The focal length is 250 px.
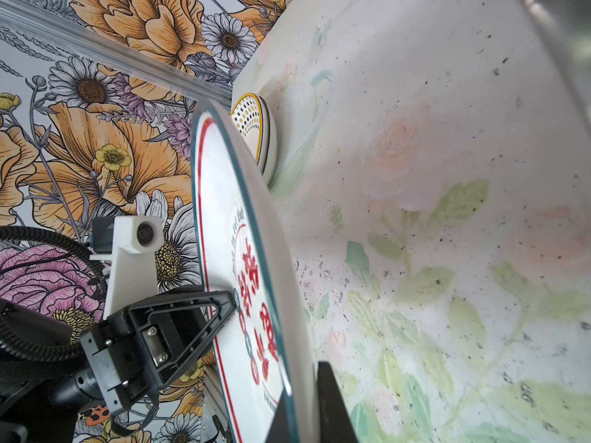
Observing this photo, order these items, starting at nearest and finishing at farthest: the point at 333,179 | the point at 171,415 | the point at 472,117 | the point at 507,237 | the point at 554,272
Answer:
1. the point at 554,272
2. the point at 507,237
3. the point at 472,117
4. the point at 333,179
5. the point at 171,415

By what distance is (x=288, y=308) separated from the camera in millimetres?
60

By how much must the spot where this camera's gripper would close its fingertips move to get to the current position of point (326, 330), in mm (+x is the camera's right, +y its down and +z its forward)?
(36, 75, 217)

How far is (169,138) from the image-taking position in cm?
70.2

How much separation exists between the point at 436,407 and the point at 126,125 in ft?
2.60

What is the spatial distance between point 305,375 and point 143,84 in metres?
0.82

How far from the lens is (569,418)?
0.13m

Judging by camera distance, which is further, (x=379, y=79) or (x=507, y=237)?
(x=379, y=79)

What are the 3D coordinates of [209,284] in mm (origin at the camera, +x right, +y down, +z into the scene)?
(-75, 53, 223)

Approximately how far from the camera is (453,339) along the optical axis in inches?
7.37

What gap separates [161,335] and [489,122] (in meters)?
0.30

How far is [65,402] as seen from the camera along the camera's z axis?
219mm

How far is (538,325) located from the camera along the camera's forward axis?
0.15 m

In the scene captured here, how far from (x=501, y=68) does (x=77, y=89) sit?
79.0 centimetres

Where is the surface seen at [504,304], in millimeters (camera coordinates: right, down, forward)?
(147, 55, 163)

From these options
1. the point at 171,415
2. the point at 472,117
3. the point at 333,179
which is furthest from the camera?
the point at 171,415

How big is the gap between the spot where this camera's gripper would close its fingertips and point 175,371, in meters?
0.15

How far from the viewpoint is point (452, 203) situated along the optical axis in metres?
0.20

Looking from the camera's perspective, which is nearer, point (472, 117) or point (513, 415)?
point (513, 415)

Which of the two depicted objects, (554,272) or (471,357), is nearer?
(554,272)

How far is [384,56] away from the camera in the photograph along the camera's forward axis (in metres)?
0.28

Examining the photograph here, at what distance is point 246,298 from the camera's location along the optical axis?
0.527 feet

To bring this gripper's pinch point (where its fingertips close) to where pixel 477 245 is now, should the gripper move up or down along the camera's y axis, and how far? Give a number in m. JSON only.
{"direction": "up", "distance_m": 0.038}

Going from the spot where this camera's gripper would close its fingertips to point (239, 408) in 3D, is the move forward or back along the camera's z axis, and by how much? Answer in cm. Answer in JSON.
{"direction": "forward", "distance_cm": 8.6}

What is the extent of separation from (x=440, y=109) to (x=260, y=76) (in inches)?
17.91

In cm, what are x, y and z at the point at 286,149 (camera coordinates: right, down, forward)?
(-1.4, -11.5, 43.8)

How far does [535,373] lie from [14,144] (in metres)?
0.85
